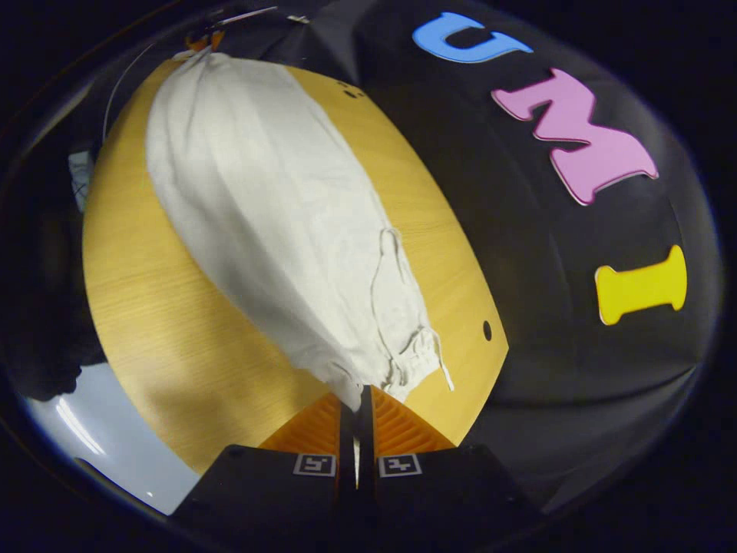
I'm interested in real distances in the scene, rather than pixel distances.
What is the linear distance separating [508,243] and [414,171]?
0.340 meters

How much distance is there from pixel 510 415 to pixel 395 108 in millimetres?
1211

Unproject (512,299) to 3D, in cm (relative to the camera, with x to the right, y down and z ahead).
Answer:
(43.2, 7.6, 64.1)

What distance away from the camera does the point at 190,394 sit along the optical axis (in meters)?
0.134

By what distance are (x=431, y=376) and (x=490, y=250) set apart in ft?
1.539

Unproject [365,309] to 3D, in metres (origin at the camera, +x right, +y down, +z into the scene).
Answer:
(-0.004, 0.045, 0.295)

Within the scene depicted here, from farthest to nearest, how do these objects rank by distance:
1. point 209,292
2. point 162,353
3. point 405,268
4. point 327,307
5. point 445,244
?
1. point 445,244
2. point 405,268
3. point 327,307
4. point 209,292
5. point 162,353

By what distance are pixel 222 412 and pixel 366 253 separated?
0.905 feet

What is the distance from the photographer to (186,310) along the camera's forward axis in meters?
0.159

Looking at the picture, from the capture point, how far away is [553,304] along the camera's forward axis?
53.3cm

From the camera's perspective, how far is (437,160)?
0.637 metres

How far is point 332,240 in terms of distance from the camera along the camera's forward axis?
0.302 meters

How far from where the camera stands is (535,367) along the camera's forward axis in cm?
63.0

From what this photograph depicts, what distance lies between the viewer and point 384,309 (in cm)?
31.6

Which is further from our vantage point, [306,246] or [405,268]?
[405,268]

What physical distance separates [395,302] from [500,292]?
0.487 m

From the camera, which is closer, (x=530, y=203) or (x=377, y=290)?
(x=377, y=290)

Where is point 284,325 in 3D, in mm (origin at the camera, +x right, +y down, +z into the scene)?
(-75, 49, 206)

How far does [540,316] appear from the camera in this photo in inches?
22.82

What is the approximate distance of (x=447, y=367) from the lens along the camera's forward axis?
38.4cm

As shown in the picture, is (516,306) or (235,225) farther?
(516,306)

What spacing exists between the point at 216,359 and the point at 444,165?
28.87 inches

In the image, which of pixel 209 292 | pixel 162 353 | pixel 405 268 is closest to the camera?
pixel 162 353
